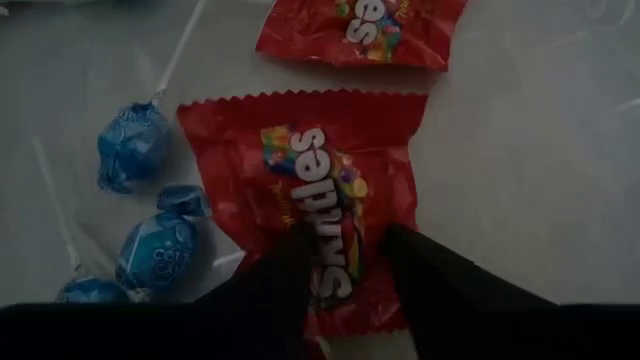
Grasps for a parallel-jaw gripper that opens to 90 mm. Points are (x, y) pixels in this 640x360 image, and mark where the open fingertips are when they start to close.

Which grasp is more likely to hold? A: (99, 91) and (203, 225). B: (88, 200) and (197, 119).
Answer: B

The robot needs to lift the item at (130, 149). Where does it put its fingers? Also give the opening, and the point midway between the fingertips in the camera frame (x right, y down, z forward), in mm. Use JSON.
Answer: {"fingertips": [[64, 223], [213, 93]], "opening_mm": 66, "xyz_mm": [-63, -9, 112]}

